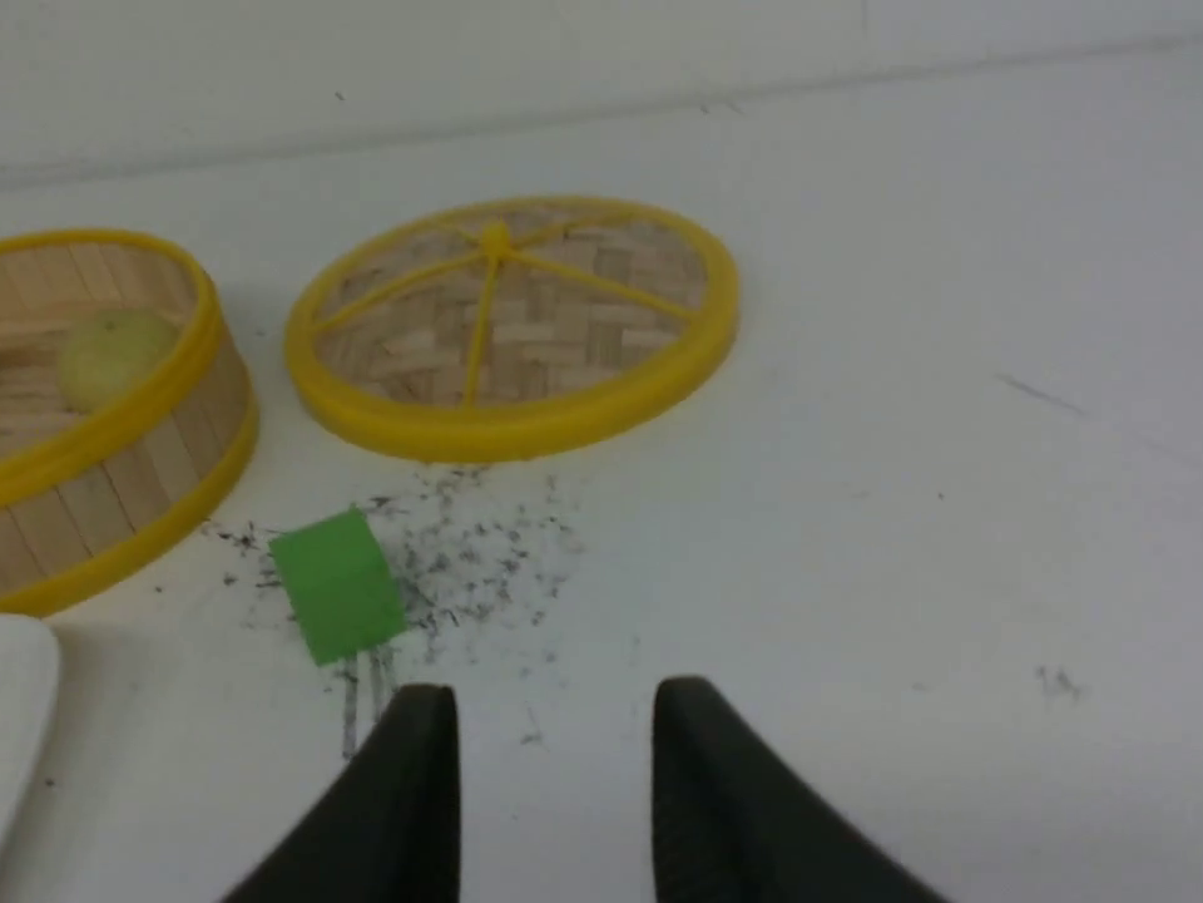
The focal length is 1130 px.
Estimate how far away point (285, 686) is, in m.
0.40
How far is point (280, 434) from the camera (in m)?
0.52
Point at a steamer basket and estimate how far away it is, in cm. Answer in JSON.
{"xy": [87, 491], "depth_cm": 42.8}
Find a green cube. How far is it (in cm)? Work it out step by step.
Location: (332, 566)
Edge pixels: (315, 523), (363, 648)
Size in the image = sqrt((363 - 315)^2 + (648 - 523)^2) = 134 px
Real size: about 4.7 cm
Distance from the camera = focal length * real size / size in the image = 1130 * 4.7 / 134 = 39.6 cm
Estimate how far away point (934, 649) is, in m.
0.36
